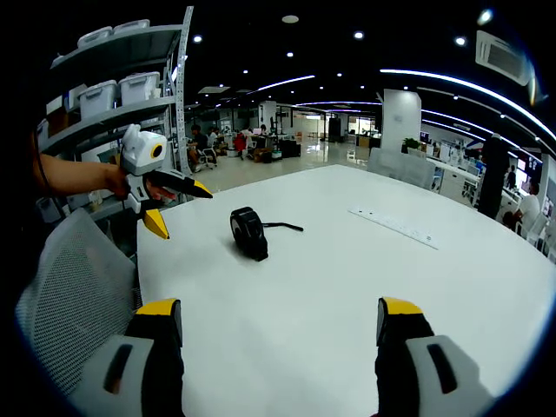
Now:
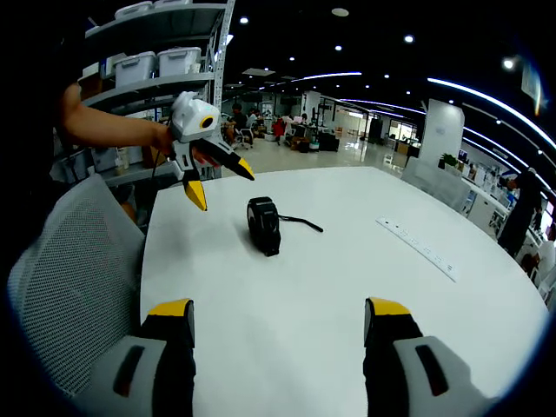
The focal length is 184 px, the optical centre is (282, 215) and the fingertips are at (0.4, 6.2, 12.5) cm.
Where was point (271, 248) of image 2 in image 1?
[260, 253]
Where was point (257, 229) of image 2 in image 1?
[244, 238]
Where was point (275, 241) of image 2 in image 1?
[263, 246]
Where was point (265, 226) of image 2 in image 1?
[251, 233]
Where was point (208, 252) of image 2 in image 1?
[199, 266]
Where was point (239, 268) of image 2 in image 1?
[230, 276]
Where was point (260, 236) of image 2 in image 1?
[247, 244]
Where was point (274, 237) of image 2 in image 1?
[260, 243]
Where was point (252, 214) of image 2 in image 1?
[237, 224]
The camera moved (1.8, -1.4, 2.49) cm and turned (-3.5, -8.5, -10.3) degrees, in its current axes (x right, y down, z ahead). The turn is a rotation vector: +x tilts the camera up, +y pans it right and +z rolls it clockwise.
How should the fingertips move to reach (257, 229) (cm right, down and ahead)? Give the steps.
Match in image 1: (244, 238)
Lens distortion: too large to triangulate
Depth by eye ≈ 34.0 cm
Right of the camera ≈ -4.6 cm
Down from the camera ≈ 2.8 cm
From the fingertips = (right, down, depth) − fingertips = (-4.6, 2.8, 34.0) − (0.4, 6.2, 12.5) = (-5.0, -3.4, 21.5) cm
Between the fingers? no
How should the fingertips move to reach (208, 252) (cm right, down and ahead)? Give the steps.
Match in image 1: (199, 266)
Lens distortion: too large to triangulate
Depth by eye ≈ 32.9 cm
Right of the camera ≈ -14.3 cm
Down from the camera ≈ 7.2 cm
From the fingertips = (right, down, depth) − fingertips = (-14.3, 7.2, 32.9) − (0.4, 6.2, 12.5) = (-14.7, 1.0, 20.4) cm
Between the fingers? no
